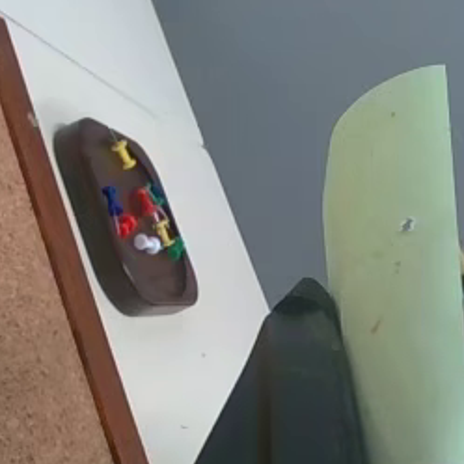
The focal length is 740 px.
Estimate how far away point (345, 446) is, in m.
0.065
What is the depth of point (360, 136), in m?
0.088
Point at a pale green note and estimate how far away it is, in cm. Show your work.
Pixel: (390, 170)
Edges: (328, 281), (460, 271)
Apparent span = √((460 - 328)² + (281 - 271)²) = 132 px
True span ≈ 1.5 cm
Depth = focal length × true span / apparent span = 740 × 1.5 / 132 = 8.4 cm
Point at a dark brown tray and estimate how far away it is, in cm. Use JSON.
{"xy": [146, 284], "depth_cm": 30.7}
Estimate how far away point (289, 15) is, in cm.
68.6
